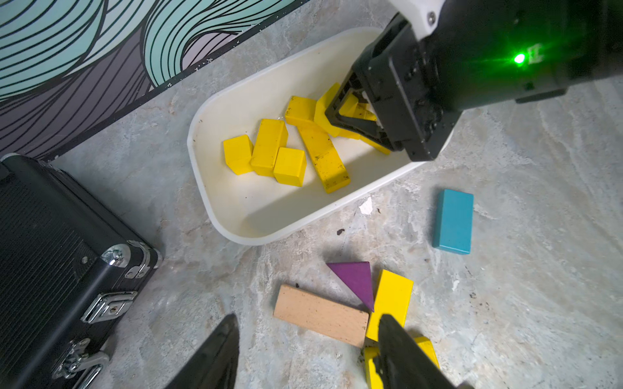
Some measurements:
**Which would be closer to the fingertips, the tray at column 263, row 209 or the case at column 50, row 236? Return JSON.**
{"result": "tray"}

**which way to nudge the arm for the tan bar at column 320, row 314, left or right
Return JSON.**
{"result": "right"}

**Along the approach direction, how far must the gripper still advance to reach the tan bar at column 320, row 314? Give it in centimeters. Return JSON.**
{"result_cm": 7.9}

